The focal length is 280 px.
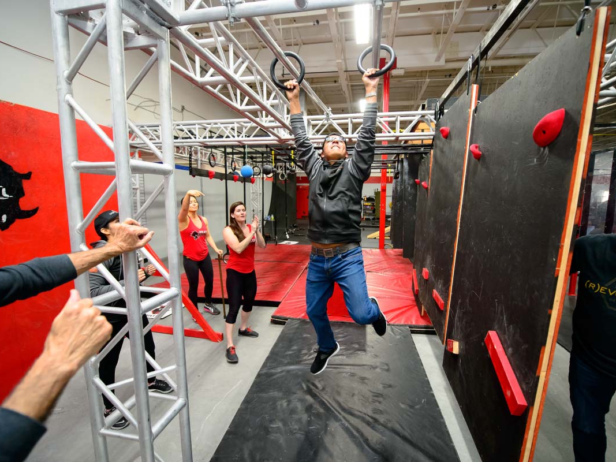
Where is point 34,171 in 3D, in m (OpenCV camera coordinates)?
(-2.57, -0.56, 2.74)

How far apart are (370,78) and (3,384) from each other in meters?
3.93

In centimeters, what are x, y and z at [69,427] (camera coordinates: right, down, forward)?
(-187, 154, 227)

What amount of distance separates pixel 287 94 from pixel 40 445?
314 centimetres

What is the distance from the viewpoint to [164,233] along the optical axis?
26.1ft

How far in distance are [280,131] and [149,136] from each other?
10.6ft

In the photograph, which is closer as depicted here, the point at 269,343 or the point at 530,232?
the point at 530,232

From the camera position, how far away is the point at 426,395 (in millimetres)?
2260

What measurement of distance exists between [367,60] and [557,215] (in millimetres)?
7655

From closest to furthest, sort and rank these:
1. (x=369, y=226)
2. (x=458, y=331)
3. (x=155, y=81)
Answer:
(x=458, y=331) < (x=155, y=81) < (x=369, y=226)

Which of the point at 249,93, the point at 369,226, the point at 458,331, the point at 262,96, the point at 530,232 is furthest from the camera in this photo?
the point at 369,226

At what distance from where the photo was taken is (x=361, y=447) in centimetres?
185

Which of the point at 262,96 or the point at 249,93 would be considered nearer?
the point at 249,93

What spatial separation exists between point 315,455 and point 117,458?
4.64 feet

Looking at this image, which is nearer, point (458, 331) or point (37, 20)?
point (458, 331)

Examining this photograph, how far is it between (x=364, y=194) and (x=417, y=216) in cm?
1423

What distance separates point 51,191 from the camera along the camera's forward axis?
2.87 metres

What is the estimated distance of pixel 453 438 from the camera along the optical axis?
202 centimetres

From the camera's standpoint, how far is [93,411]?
5.31 feet

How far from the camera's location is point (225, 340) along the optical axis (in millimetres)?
3464

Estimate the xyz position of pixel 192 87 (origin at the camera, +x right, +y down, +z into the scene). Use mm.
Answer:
(-3667, -4587, 9034)

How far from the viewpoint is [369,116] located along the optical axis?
2006 millimetres

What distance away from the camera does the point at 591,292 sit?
1.33m
